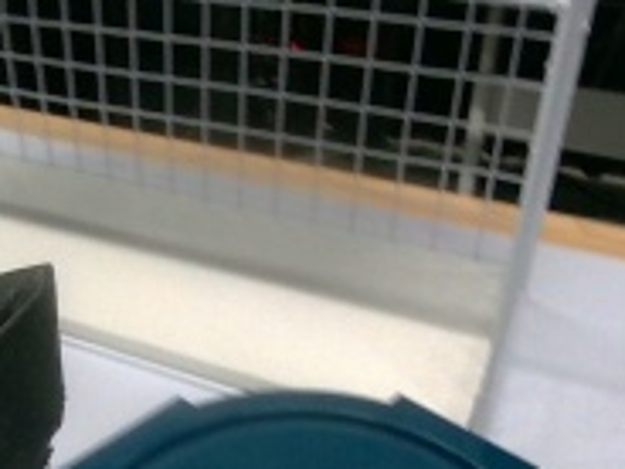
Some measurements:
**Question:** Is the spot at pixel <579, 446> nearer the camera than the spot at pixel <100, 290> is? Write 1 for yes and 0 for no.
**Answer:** 1

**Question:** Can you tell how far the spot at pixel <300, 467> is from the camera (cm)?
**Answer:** Roughly 21.2 cm.

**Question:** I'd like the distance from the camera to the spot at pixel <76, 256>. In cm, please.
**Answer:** It's about 41.9 cm away.

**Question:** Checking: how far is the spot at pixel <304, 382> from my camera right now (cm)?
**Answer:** Maybe 33.2 cm.

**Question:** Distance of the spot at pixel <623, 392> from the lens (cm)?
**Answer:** It's roughly 36.3 cm from the lens.

